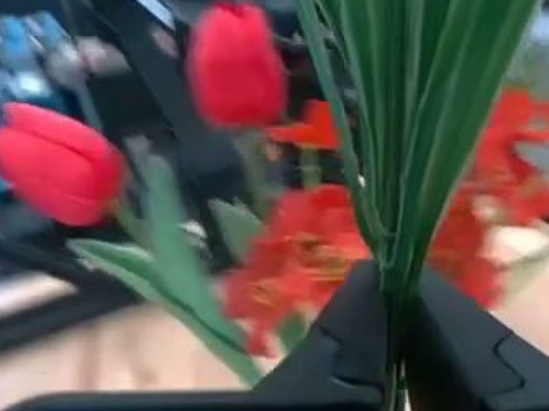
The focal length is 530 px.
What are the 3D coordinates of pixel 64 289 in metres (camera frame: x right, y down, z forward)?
(-0.271, 0.109, 0.737)

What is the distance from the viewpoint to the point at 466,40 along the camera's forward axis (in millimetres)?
81

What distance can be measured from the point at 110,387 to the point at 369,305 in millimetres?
534

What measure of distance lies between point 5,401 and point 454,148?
24.19 inches

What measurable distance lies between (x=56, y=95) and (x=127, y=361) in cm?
222.7

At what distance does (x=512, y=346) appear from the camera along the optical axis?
0.214 feet

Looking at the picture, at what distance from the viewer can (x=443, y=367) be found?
0.070 metres

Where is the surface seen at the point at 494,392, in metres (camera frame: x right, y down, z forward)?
(0.024, 0.021, 0.056)

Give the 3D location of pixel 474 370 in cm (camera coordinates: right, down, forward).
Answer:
(2.4, 2.0, 6.1)

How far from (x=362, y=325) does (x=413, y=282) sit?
0.020 metres

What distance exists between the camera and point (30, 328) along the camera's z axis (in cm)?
67.4

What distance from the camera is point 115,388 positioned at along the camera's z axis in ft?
1.815

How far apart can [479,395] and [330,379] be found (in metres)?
0.017

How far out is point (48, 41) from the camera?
2899 millimetres

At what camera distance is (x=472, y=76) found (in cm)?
8.3

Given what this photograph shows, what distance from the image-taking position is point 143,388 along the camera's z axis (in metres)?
0.540

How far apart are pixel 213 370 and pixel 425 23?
49.9 cm

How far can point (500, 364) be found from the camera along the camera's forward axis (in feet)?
0.200
